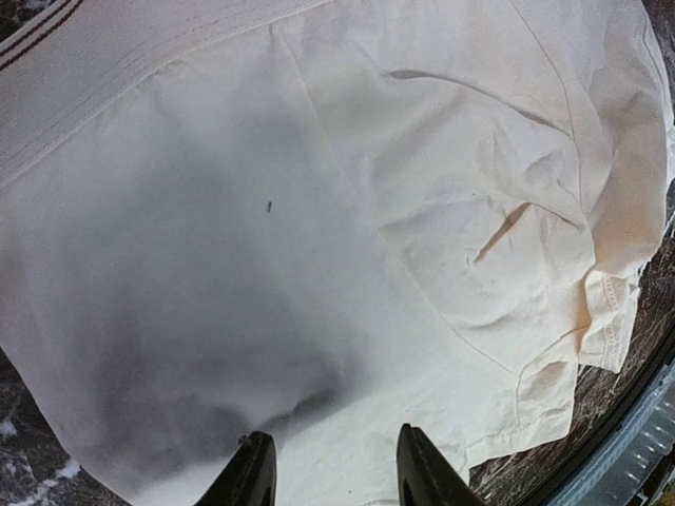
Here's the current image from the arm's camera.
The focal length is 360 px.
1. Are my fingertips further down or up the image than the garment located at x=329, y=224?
Down.
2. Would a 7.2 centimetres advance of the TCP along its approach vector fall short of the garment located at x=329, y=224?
No.
